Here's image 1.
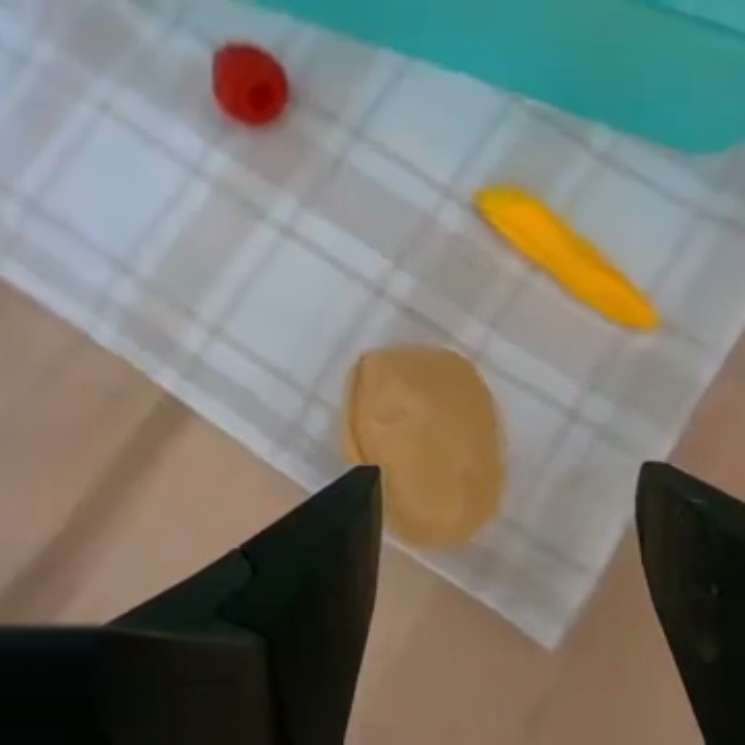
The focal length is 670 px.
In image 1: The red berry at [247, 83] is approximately 2.3 cm in width.
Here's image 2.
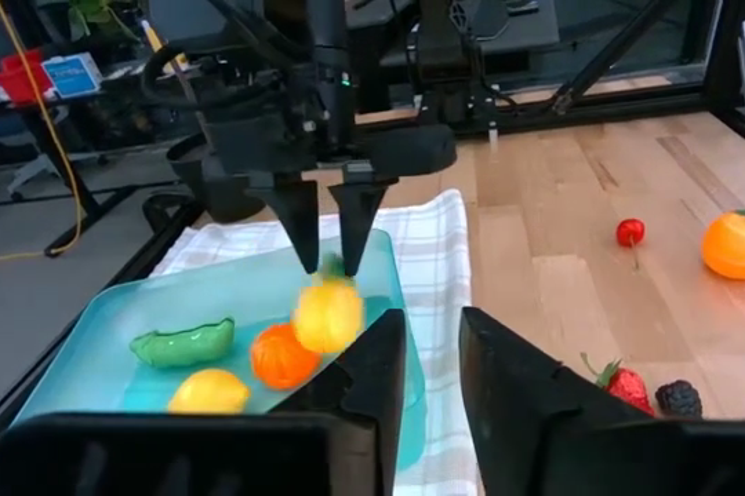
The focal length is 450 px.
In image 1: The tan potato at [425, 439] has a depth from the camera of 17.7 cm.
